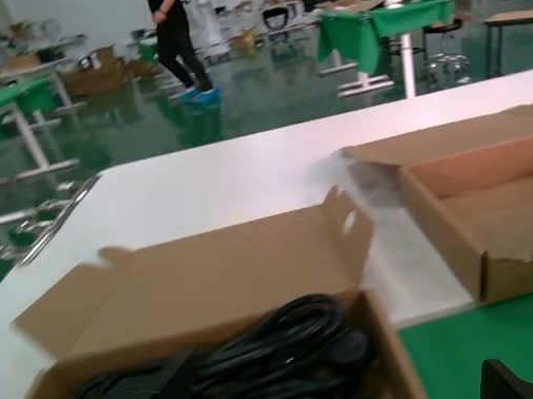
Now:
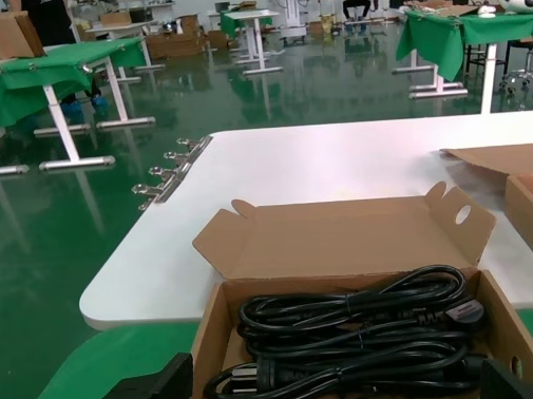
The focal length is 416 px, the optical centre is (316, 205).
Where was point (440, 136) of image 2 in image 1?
[346, 134]
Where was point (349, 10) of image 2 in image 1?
[269, 20]
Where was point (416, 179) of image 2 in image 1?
[315, 186]
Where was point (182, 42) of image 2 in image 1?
[101, 76]
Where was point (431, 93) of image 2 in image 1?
[358, 89]
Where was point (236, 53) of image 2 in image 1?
[161, 79]
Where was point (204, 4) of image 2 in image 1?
[118, 34]
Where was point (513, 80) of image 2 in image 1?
[433, 65]
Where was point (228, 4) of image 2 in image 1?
[144, 31]
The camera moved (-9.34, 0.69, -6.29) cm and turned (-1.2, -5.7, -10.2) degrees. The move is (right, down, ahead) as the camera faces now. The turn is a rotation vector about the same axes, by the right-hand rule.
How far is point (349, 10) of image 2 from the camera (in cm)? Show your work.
Same point in image 1: (269, 20)
Lens distortion: small
Without the rotation = (269, 20) rotated by (1.2, 5.7, 10.2) degrees = (345, 8)
Shift in x = 345 - 349 = -4 px, too small to triangulate
Depth ≈ 629.5 cm
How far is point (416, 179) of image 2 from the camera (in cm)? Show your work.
Same point in image 1: (315, 186)
Lens distortion: small
Without the rotation = (315, 186) rotated by (1.2, 5.7, 10.2) degrees = (361, 181)
Shift in x = 361 - 416 = -55 px
Pixels from centre = 361 - 316 = 45 px
Depth = (focal length × move right - pixels from centre × move ahead) / shift = (416 × (-9.34) - 45 × (-6.29)) / (-55) = (-3885.44 - (-283.05)) / (-55) = -3602.39 / (-55) = 65.5 cm
